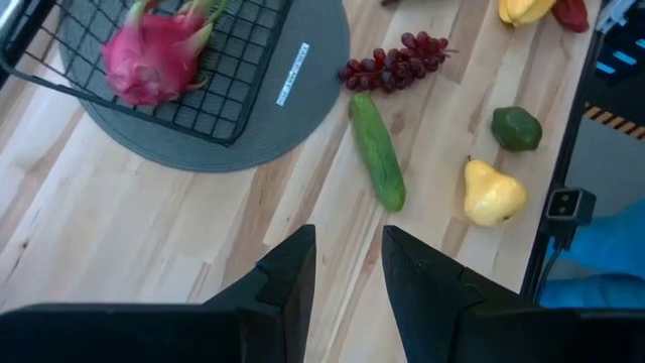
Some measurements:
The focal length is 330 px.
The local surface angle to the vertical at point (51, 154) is 90°.
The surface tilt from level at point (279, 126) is 1°.
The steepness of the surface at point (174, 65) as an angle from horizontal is 55°.
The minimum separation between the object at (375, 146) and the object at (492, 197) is 7.9 cm.
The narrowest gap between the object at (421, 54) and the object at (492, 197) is 12.9 cm.
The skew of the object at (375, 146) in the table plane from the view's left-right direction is 72°.
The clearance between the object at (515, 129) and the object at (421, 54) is 10.1 cm.
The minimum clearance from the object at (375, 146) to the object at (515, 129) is 15.6 cm.
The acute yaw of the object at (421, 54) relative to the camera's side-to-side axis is 25°.
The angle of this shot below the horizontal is 79°.
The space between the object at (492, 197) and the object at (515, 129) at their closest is 5.0 cm.
